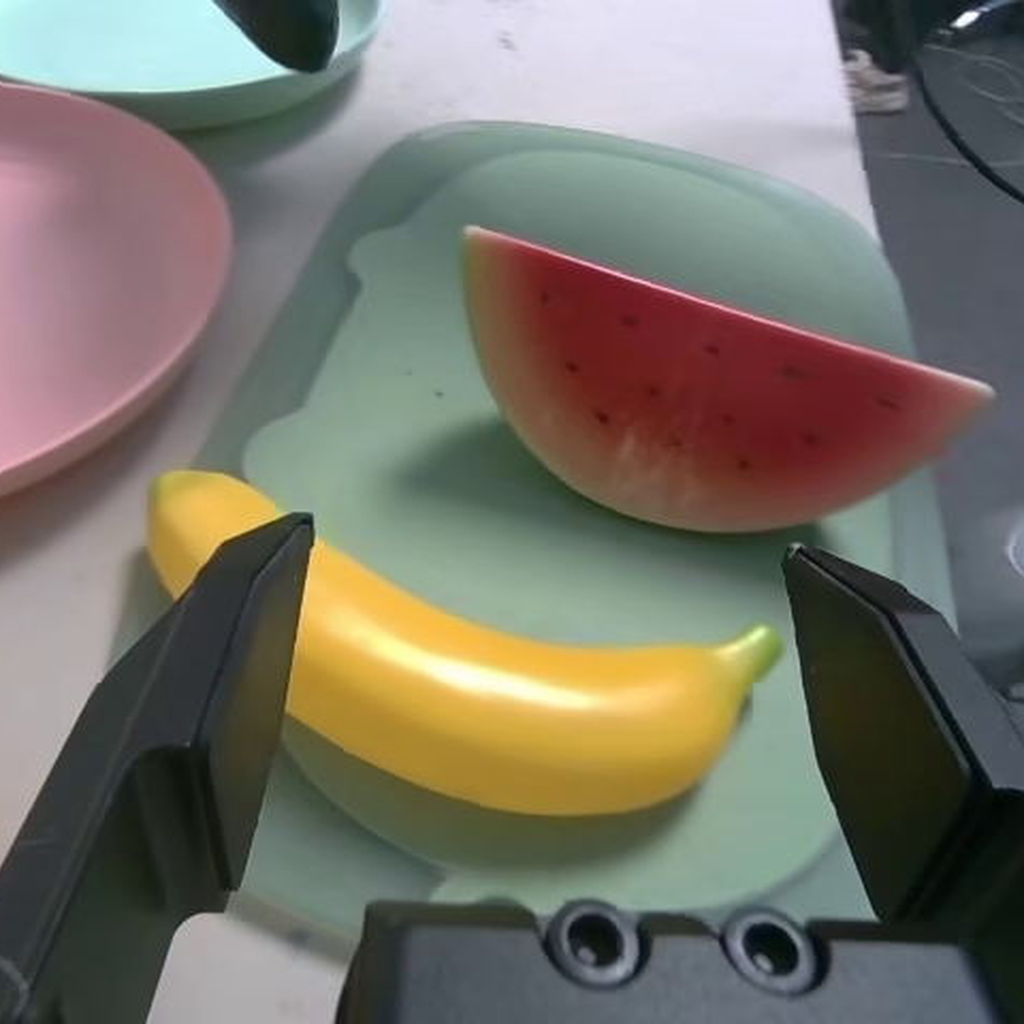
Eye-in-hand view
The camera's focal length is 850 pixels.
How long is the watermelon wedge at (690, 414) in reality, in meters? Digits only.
0.111
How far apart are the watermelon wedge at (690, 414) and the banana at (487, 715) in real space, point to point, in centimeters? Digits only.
9.5
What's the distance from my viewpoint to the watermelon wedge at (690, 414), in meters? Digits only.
0.212
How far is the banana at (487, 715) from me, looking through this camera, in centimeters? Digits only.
16.7
